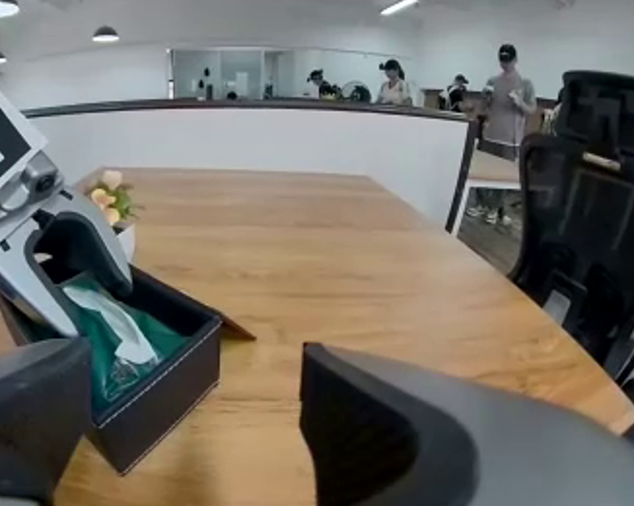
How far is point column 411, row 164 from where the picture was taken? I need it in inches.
46.9in
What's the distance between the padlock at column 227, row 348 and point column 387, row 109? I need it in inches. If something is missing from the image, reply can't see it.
can't see it
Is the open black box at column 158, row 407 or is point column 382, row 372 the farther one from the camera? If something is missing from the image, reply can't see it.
the open black box at column 158, row 407
